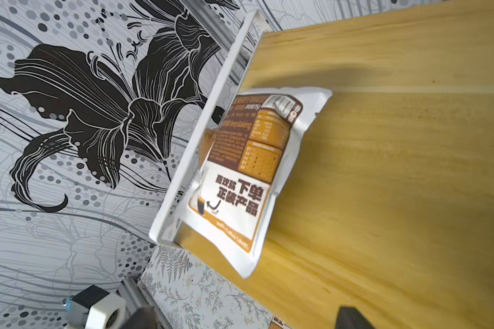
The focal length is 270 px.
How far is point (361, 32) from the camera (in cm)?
18.7
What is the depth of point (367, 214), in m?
0.14
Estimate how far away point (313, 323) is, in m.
0.14
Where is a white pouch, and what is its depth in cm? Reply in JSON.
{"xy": [234, 188], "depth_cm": 17.0}
